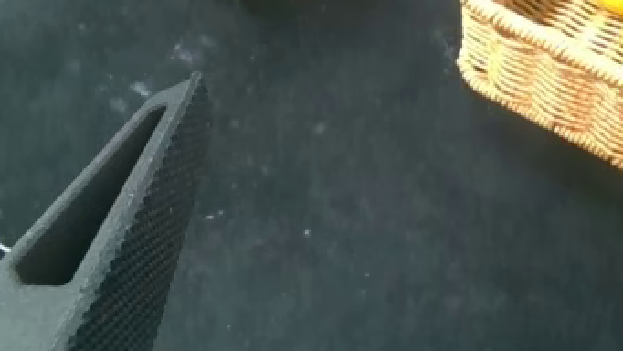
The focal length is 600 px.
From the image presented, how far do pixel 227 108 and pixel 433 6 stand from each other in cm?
13.8

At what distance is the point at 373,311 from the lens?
0.28m

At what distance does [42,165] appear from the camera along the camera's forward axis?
1.201 ft

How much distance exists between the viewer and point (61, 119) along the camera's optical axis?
1.244ft

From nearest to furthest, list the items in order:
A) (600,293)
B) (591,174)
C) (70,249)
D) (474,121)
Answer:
(70,249), (600,293), (591,174), (474,121)

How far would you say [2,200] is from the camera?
0.36 meters

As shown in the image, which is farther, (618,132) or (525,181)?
(525,181)

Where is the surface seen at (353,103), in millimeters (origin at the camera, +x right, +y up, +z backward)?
(24, 41, -332)

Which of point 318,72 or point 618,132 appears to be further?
point 318,72

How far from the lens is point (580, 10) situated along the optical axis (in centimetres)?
32.0

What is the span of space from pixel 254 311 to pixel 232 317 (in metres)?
0.01

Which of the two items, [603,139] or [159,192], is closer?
[159,192]

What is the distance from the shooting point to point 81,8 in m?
0.42

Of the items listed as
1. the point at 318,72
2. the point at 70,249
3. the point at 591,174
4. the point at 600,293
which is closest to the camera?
the point at 70,249

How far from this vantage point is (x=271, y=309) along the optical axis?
0.955ft

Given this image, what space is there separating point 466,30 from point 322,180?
0.11 meters

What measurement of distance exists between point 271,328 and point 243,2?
213mm

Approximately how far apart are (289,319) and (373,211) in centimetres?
6.5

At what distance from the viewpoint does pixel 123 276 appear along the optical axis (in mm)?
91

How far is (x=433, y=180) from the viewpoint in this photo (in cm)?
29.9

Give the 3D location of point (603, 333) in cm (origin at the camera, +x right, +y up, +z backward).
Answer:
(12.5, -6.8, -24.6)

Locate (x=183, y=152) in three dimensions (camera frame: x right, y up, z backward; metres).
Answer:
(-0.024, 0.004, -0.115)

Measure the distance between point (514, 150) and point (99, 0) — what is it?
0.30m
